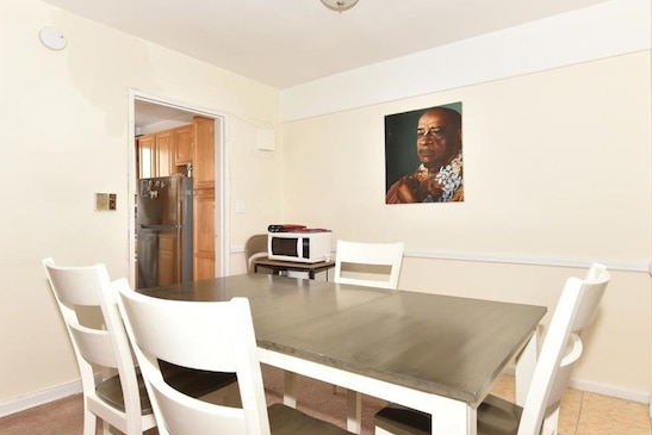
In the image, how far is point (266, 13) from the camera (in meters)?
2.53

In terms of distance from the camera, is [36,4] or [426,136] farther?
[426,136]

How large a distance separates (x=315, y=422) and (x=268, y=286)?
0.81m

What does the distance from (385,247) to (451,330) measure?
101 centimetres

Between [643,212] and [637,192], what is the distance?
125 mm

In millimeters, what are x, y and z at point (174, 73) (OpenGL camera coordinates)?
(-1195, 1141, -3107)

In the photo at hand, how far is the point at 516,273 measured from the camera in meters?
2.72

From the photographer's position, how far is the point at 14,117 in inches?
90.4

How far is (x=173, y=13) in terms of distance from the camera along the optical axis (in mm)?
2533

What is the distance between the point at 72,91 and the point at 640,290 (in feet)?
12.3

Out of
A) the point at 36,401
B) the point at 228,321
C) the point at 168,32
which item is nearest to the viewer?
the point at 228,321

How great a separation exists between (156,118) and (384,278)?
3.48m

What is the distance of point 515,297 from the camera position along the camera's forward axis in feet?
8.95

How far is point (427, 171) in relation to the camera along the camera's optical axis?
311 centimetres

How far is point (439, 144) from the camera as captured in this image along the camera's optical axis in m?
3.04

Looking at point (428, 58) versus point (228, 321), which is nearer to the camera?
point (228, 321)

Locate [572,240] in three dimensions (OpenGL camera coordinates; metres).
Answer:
(1.60, -0.15, -2.52)

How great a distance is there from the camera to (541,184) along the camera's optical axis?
2.63 metres

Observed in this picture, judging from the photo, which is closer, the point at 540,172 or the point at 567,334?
the point at 567,334

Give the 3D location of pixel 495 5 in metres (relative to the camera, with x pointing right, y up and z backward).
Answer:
(1.06, 1.33, -2.43)

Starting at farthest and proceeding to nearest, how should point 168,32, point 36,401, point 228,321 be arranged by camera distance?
point 168,32 > point 36,401 > point 228,321

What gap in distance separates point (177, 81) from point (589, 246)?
319cm

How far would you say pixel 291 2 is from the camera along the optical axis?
2.40 m
